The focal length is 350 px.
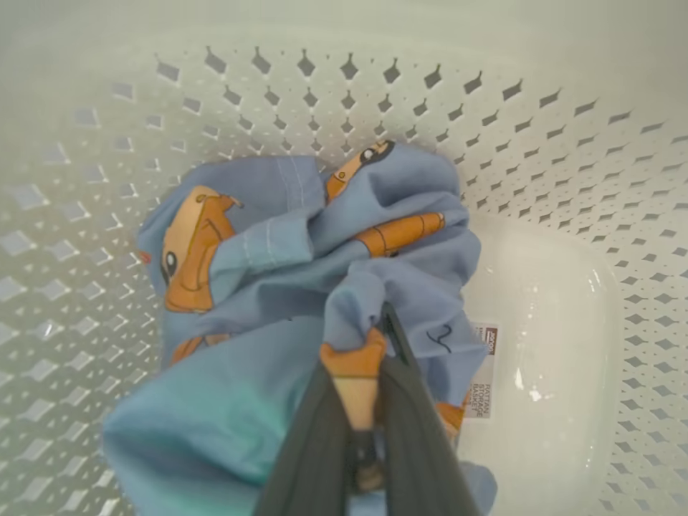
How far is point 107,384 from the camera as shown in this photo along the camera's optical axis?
0.150 metres

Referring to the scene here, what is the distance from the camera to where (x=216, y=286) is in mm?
119

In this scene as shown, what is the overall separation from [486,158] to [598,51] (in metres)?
0.062

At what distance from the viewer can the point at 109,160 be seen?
0.382ft

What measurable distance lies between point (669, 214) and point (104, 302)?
24.4cm

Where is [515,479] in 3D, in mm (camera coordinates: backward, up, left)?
(-194, -130, -100)

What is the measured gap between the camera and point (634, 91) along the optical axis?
0.289 ft

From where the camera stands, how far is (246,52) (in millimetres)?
88

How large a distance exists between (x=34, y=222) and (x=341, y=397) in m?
0.106

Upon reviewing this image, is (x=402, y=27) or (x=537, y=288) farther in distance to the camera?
(x=537, y=288)

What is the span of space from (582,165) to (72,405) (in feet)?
0.715

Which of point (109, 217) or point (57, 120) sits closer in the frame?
point (57, 120)

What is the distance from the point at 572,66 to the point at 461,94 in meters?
0.031

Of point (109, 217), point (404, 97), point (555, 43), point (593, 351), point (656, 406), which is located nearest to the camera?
point (555, 43)

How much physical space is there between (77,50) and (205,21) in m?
0.031

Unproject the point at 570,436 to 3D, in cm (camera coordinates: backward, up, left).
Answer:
(-19.3, -10.6, -13.3)

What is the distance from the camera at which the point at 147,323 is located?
169 millimetres

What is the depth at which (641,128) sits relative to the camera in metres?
0.103

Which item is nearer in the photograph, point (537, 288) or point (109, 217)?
point (109, 217)

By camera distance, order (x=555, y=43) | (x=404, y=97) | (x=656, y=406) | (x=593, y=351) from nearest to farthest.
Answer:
1. (x=555, y=43)
2. (x=404, y=97)
3. (x=656, y=406)
4. (x=593, y=351)

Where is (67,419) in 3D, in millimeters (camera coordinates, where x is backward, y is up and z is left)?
(-131, -58, 100)

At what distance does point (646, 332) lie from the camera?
6.68 inches

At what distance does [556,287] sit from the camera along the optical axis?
19.7 centimetres
